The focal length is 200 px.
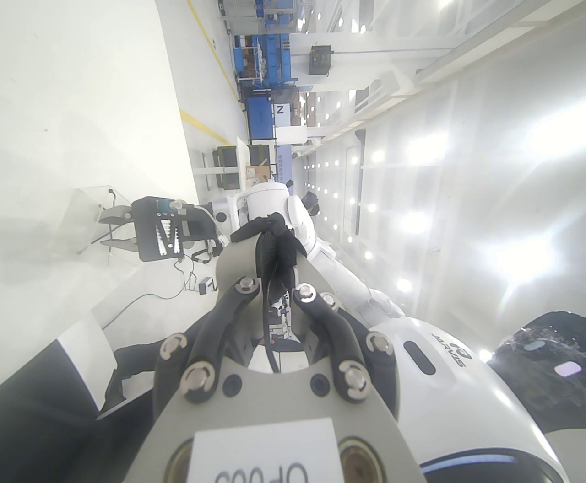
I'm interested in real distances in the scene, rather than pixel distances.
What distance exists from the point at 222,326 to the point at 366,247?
6476mm

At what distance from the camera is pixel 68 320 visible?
0.842ft

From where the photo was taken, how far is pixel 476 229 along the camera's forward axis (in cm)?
362.0

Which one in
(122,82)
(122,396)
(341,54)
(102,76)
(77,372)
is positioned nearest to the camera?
(102,76)

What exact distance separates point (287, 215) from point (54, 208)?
30.4 centimetres

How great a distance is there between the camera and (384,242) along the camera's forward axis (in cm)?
546.0

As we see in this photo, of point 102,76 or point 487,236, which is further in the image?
point 487,236

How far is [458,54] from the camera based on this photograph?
3.696 metres

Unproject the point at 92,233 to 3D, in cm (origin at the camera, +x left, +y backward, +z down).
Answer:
(27.8, -30.1, -1.0)

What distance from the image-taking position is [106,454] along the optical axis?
477 millimetres

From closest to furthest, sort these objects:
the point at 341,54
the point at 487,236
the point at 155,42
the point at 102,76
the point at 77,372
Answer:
the point at 102,76 < the point at 155,42 < the point at 77,372 < the point at 487,236 < the point at 341,54

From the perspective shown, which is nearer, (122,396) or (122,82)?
(122,82)

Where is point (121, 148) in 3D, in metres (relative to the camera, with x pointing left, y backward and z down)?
(0.291, -0.370, -0.166)

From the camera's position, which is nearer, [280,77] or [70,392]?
[70,392]

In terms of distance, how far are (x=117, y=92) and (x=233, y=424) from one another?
1.732 ft

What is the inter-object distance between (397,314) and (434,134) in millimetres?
5174

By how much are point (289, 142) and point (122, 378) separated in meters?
6.631

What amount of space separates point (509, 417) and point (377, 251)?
583.7 cm

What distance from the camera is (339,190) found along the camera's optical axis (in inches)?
268.52

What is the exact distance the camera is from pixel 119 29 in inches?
14.94

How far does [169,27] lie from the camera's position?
6.488 ft

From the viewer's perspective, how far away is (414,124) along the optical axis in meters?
4.592

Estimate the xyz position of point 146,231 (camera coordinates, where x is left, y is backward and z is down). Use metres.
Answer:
(0.141, -0.213, -0.009)
